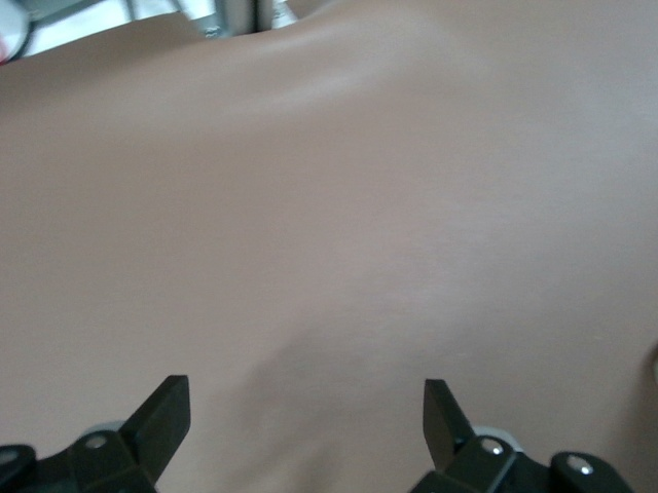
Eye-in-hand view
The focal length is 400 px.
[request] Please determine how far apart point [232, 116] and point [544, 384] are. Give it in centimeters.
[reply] ~28.6cm.
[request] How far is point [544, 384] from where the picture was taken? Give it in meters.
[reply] ~0.256m.
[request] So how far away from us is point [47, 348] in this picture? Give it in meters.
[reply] ~0.221m.
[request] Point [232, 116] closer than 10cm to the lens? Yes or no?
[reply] No.
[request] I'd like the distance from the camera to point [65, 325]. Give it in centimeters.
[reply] ~22.7cm.
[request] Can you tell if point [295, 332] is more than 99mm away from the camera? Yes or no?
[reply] Yes.
